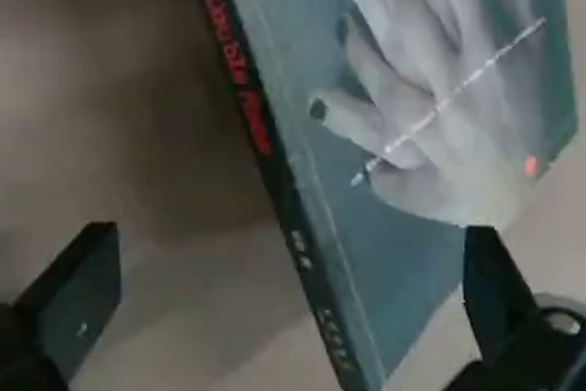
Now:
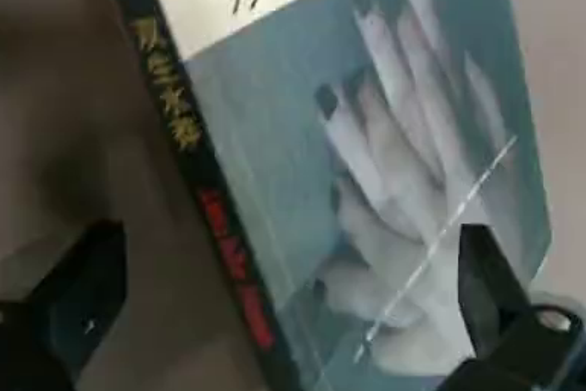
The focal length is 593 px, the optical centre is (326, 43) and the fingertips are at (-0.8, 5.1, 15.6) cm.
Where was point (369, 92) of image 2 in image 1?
out of view
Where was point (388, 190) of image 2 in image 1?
[399, 37]
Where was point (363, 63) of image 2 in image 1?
out of view
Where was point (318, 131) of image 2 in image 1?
out of view
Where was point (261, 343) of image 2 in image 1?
[260, 147]
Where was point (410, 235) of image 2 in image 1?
[419, 84]
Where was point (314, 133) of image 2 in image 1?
out of view
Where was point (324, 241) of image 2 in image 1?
[328, 68]
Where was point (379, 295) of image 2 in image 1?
[382, 132]
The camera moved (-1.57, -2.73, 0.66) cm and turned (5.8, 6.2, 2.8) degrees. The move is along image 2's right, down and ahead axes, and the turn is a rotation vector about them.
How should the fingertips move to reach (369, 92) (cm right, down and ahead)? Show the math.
In image 1: out of view, so can't triangulate
Estimated depth ≈ 16.9 cm
Right of the camera = (x − centre x) × depth / focal length = (369 − 326) × 16.9 / 593 = 1.2 cm
Down from the camera = (y − centre y) × depth / focal length = (92 − 43) × 16.9 / 593 = 1.4 cm
From the fingertips = (right, down, depth) − fingertips = (1.2, 1.4, 16.9) − (-0.8, 5.1, 15.6) = (2.0, -3.7, 1.3) cm
Would closing now pinch that exact spot? no
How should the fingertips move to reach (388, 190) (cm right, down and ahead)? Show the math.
In image 1: (399, 37)
Lens distortion: small
With the camera's turn undone = (399, 37) rotated by (-5.8, -6.2, -2.8) degrees = (336, 95)
Disparity in y = 95 − 190 = -95 px
Pixels from centre = 95 − 43 = 52 px
Depth = (focal length × move down − pixels from centre × move ahead) / disparity = (593 × (-2.73) − 52 × 0.66) / (-95) = (-1618.89 − 34.32) / (-95) = -1653.21 / (-95) = 17.4 cm
Right of the camera = (x − centre x) × depth / focal length = (388 − 326) × 17.4 / 593 = 1.8 cm
Down from the camera = (y − centre y) × depth / focal length = (190 − 43) × 17.4 / 593 = 4.3 cm
From the fingertips = (right, down, depth) − fingertips = (1.8, 4.3, 17.4) − (-0.8, 5.1, 15.6) = (2.6, -0.8, 1.8) cm
Would closing now pinch that exact spot? no
